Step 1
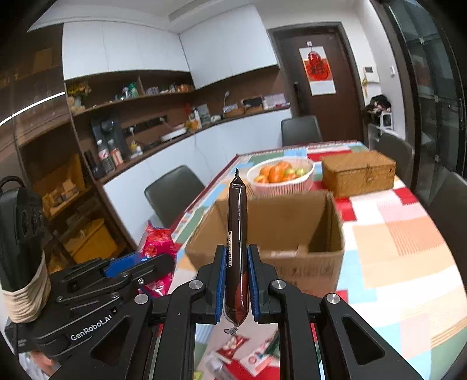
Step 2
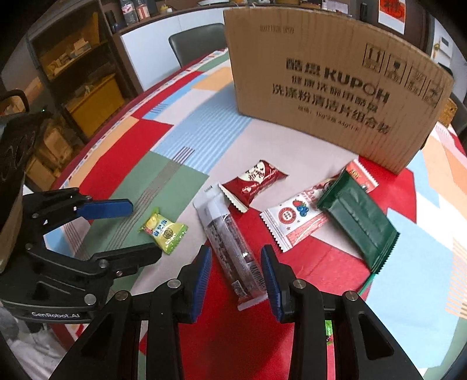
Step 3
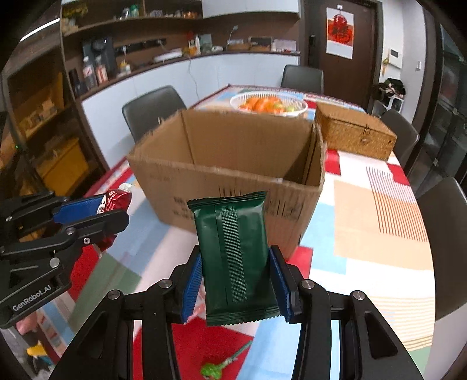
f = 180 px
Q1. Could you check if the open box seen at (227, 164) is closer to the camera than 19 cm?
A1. no

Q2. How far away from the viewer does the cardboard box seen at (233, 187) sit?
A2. roughly 17 cm

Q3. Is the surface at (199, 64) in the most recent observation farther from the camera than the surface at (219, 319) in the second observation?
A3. yes

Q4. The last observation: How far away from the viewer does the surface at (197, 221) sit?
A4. roughly 11 cm

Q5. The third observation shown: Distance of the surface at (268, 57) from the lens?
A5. roughly 138 cm

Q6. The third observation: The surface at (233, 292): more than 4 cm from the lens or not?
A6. yes

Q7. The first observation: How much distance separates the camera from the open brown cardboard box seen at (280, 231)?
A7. roughly 37 cm

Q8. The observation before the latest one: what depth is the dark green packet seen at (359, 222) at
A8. roughly 12 cm

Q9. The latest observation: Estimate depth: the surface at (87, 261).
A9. roughly 25 cm

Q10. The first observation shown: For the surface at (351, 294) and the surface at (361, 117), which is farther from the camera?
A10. the surface at (361, 117)

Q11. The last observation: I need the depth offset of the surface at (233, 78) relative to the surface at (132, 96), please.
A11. roughly 81 cm

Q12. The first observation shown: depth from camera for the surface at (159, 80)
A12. roughly 159 cm

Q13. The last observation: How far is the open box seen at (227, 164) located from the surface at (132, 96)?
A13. roughly 102 cm

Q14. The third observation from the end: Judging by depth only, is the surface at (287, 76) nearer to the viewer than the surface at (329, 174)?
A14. no

